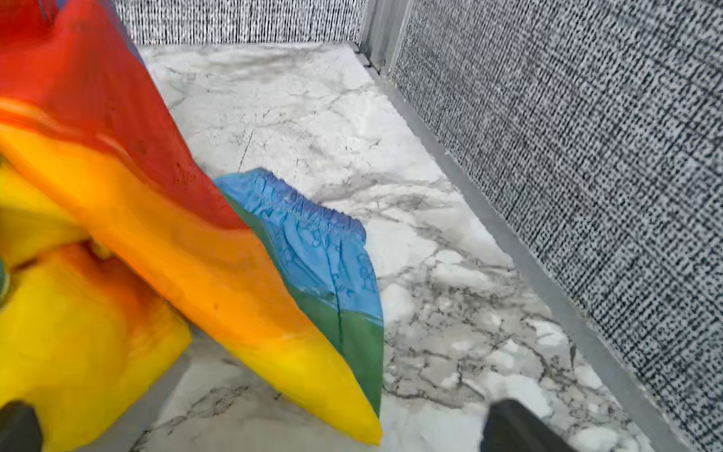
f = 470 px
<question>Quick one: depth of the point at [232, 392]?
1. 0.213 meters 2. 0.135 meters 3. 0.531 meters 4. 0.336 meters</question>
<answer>1.</answer>
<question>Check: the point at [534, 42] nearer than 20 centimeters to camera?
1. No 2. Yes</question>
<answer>1.</answer>
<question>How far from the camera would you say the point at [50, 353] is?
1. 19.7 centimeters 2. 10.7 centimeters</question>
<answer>2.</answer>
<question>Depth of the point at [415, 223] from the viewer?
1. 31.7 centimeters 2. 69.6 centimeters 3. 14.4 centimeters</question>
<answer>1.</answer>
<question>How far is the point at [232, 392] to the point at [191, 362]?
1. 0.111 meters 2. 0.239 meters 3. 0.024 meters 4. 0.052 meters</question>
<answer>3.</answer>
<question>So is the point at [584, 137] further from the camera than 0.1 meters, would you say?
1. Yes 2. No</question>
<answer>1.</answer>
